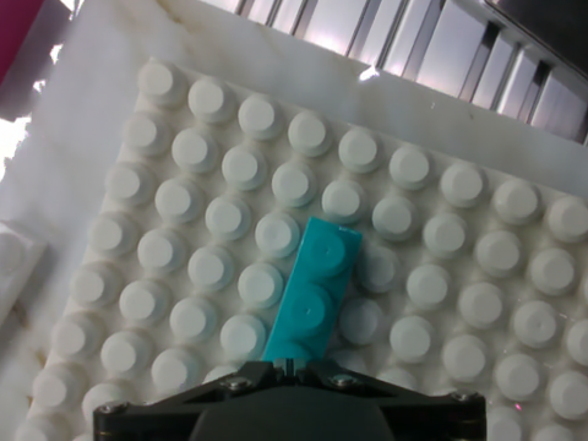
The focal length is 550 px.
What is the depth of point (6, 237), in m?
0.346
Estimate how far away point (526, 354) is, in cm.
32.3
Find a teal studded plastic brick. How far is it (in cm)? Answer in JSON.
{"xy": [319, 277], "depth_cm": 30.0}
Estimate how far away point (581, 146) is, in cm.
36.3
